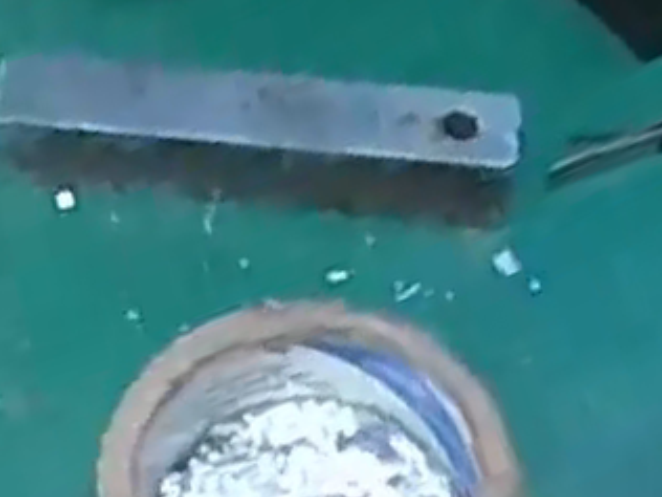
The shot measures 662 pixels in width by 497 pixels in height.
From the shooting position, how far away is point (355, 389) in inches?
14.47

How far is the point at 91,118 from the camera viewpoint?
0.400 meters

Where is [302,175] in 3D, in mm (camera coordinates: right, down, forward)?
(-8, -20, 416)

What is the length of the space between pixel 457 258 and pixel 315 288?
3.8cm

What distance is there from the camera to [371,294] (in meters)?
0.399

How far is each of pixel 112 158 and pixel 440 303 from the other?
9.8cm

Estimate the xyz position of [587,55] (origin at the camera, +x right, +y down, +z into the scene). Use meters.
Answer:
(0.073, -0.055, 0.450)

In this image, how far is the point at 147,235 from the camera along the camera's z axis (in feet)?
1.335

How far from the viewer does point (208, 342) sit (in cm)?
33.9

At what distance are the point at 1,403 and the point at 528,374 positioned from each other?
132 mm

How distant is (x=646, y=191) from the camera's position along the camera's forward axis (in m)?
0.418

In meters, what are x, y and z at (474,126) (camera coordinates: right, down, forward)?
(0.037, -0.031, 0.400)

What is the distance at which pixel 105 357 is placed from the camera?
15.14 inches

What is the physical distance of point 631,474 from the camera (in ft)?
1.213

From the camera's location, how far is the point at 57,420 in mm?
373
